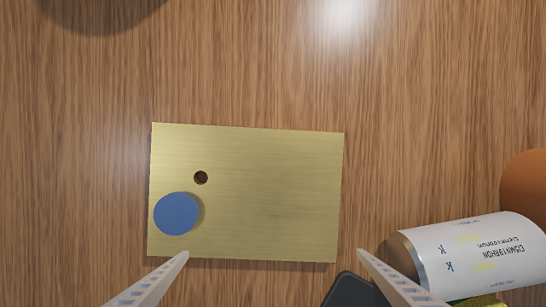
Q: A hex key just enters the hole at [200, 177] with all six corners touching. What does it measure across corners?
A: about 0.6 inches
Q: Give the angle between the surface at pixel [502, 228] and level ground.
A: about 58 deg
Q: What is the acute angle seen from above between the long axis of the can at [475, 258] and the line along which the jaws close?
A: about 9 deg
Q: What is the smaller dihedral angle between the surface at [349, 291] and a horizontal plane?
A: about 0 deg
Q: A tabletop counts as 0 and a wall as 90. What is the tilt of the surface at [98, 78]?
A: about 0 deg
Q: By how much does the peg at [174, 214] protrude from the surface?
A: about 0.4 inches
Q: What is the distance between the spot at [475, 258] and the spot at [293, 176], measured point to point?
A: about 6.6 inches
